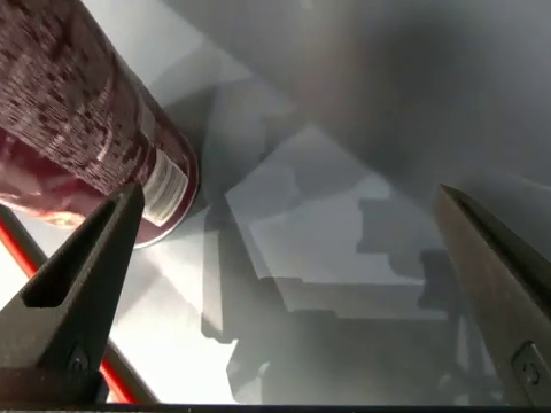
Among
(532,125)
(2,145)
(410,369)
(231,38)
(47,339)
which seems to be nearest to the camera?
(47,339)

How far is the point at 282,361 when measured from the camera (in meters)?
0.166

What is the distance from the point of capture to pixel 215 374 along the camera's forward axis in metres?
0.168

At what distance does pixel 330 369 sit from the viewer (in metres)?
0.163

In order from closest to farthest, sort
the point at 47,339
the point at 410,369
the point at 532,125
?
the point at 47,339
the point at 410,369
the point at 532,125

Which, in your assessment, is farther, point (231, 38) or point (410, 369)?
point (231, 38)

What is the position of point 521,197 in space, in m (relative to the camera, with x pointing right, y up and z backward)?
(0.117, 0.004, -0.180)

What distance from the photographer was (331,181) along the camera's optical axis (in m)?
0.190

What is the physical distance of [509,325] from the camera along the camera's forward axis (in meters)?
0.085

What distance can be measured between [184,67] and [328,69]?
83mm

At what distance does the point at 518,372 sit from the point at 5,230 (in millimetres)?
230

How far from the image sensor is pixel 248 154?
198mm

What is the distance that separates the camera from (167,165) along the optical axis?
15.6 centimetres

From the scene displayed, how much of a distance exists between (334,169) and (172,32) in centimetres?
12.9

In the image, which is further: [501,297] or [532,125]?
[532,125]

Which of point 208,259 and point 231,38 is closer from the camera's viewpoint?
point 208,259

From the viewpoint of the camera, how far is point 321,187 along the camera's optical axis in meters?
0.189

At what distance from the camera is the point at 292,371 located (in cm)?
16.4

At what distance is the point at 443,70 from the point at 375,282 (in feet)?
0.388

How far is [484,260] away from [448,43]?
152 mm

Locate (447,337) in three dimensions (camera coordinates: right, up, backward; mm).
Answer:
(75, -57, -164)

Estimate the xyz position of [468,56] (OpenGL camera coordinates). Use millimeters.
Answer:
(101, 79, -198)

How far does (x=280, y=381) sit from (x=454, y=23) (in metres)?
0.201
